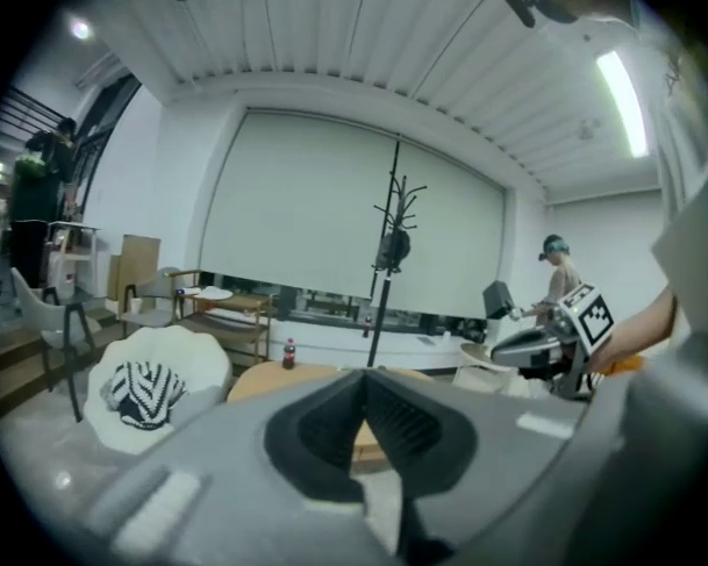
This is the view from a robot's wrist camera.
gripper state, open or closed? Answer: Slightly open, tips nearly together.
What distance is the table at [270, 381] from the camera at? Reply in plain English. Answer: The table at [270, 381] is at a depth of 0.67 m.
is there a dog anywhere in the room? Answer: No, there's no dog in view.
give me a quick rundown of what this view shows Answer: It's an indoor room with white walls, a ribbed ceiling and large pale blinds over the windows. There are chairs, tables, a dark coat stand and a rounded cream seat with a black and white patterned cloth on it. A person stands on the right, and a second hand-held gripper with a square black and white marker is nearby.
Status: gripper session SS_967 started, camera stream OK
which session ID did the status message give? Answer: The session ID is SS_967.
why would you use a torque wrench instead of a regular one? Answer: A torque wrench lets you tighten a bolt to a set torque so it's neither too loose nor overtightened.
How far apart are the table at [270, 381] and point [299, 349] in real space, point to point? Reply in plain English. Answer: The distance of the table at [270, 381] from point [299, 349] is about 0.79 m.
